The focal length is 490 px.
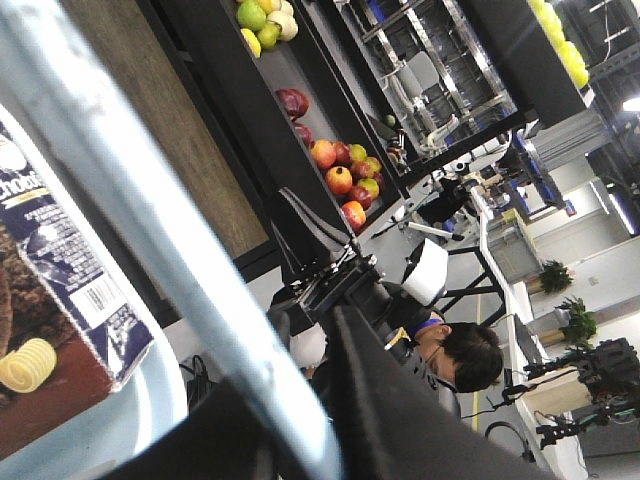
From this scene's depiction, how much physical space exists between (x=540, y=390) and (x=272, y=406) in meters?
1.853

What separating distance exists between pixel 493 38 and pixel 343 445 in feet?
4.824

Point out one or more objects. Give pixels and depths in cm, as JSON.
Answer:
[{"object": "cookies", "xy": [54, 301], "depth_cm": 19.2}, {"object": "handle", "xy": [150, 189], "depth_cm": 5.1}]

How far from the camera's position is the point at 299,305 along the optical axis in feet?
1.140

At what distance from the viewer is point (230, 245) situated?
1292 millimetres

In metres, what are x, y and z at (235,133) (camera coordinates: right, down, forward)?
(-0.174, -0.206, 1.208)

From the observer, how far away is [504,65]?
138.1 cm

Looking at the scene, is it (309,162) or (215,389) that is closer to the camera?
(215,389)

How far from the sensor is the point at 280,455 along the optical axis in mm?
70

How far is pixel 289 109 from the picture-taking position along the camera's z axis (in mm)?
1230

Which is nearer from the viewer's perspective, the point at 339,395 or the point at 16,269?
the point at 339,395

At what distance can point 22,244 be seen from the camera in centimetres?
18.8

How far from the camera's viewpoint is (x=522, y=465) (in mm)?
68

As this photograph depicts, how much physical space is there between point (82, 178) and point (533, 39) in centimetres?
141.6

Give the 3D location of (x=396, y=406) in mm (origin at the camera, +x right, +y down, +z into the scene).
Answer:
(13, 27, 71)

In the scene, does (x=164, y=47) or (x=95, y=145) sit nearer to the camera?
(x=95, y=145)

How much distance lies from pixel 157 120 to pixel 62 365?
1.180m

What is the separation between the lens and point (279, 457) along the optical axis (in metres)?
0.070
